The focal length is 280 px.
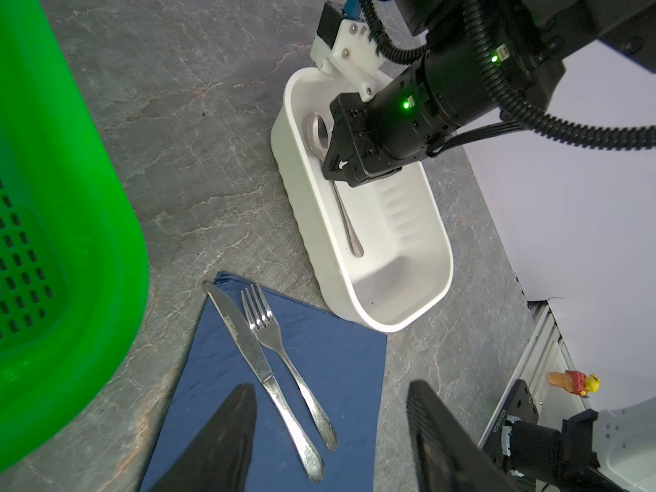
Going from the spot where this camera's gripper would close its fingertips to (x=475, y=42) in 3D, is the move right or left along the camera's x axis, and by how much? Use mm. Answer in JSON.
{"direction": "right", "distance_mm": 81}

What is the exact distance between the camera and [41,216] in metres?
0.177

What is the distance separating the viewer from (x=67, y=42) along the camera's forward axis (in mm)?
211

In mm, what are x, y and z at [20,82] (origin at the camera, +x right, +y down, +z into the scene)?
(-141, -70, 125)

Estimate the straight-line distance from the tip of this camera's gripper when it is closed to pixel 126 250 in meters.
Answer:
0.106

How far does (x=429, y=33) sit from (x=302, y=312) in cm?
22.8

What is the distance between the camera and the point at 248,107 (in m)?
0.288

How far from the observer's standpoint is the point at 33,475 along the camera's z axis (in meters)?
0.161

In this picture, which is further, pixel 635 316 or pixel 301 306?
pixel 635 316

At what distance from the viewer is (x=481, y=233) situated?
0.511 metres

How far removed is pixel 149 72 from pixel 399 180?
0.279 meters

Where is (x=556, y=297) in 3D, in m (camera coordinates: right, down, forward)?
(0.482, 0.101, 0.587)

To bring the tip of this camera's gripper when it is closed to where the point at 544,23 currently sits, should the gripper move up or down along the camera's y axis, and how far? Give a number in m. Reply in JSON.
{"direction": "up", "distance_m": 0.142}

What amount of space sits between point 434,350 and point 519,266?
0.361 meters

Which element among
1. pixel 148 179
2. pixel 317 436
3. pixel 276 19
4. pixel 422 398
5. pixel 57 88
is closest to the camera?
pixel 422 398

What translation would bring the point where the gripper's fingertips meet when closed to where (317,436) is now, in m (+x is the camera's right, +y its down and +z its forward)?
(-0.008, 0.114, 0.162)

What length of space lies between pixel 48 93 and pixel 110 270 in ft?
0.257

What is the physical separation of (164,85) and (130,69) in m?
0.025

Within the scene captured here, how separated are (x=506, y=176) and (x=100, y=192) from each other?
62.1 cm

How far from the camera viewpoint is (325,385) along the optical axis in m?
0.271

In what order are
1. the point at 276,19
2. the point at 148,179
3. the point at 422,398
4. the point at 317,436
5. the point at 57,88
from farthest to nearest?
the point at 276,19 > the point at 317,436 > the point at 148,179 > the point at 57,88 > the point at 422,398

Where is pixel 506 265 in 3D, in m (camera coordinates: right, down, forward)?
(0.346, 0.036, 0.538)

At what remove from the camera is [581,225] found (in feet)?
1.644

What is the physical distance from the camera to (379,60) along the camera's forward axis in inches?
9.28

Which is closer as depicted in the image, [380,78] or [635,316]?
[380,78]

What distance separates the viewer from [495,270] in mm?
511

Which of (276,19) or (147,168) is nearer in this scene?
(147,168)
